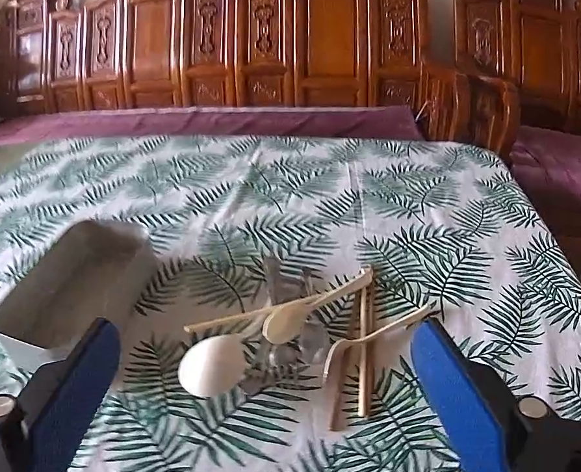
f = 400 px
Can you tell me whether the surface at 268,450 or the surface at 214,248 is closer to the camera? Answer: the surface at 268,450
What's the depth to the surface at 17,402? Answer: 69 mm
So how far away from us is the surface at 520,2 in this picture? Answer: 1120 mm
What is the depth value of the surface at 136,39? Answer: 1412 mm
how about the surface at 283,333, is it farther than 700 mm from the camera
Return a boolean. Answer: false
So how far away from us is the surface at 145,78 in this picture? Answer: 1467 mm
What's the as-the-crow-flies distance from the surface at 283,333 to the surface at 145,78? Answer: 1440 mm
